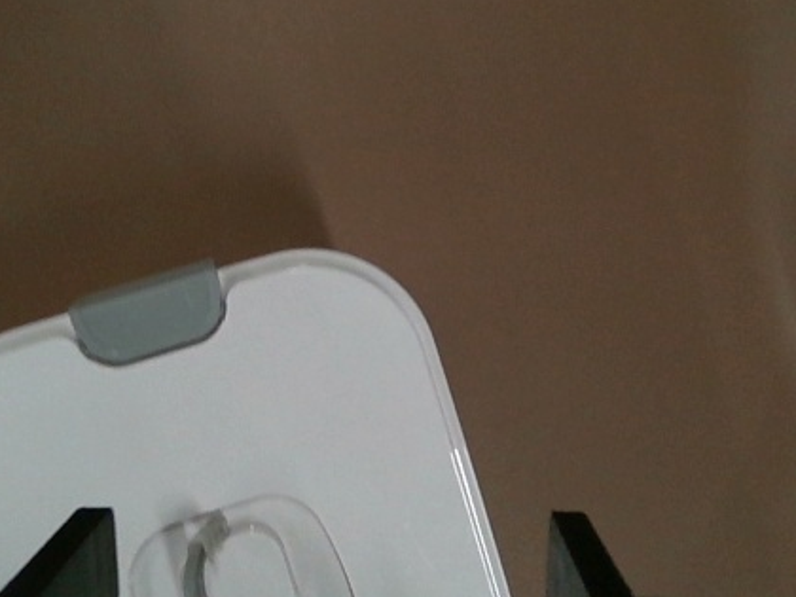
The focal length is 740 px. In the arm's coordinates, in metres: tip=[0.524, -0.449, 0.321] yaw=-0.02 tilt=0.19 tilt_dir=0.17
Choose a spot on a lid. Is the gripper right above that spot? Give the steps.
Lid: at (254, 412)
Where the gripper would land: (287, 394)
Gap right in the image ≈ -0.015 m
Gap up in the image ≈ -0.007 m
Image right, in the arm's axes = (cos(yaw), sin(yaw)) = (cos(-0.02), sin(-0.02)) = (1.000, -0.020)
Image up, in the arm's axes = (-sin(yaw), cos(yaw)) = (0.020, 1.000)
Move = gap right * image right + gap up * image up = -0.015 * (1.000, -0.020) + (-0.007) * (0.020, 1.000) = (-0.015, -0.007) m
Goal = tip + move = (0.524, -0.449) + (-0.015, -0.007) = (0.509, -0.456) m
Length of the move = sqrt((-0.015)^2 + (-0.007)^2) = 0.017 m
Lined up (within 0.02 m)? 0.017 < 0.02, so yes
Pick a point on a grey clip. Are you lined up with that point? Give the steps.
Grey clip: at (129, 323)
Where the gripper would land: (287, 394)
Gap right in the image ≈ -0.066 m
Gap up in the image ≈ 0.036 m
Image right, in the arm's axes = (cos(yaw), sin(yaw)) = (cos(-0.02), sin(-0.02)) = (1.000, -0.020)
Image up, in the arm's axes = (-sin(yaw), cos(yaw)) = (0.020, 1.000)
Move = gap right * image right + gap up * image up = -0.066 * (1.000, -0.020) + 0.036 * (0.020, 1.000) = (-0.065, 0.037) m
Goal = tip + move = (0.524, -0.449) + (-0.065, 0.037) = (0.459, -0.412) m
Length of the move = sqrt((-0.065)^2 + 0.037^2) = 0.075 m
Lined up (within 0.02 m)? 0.075 >= 0.02, so no
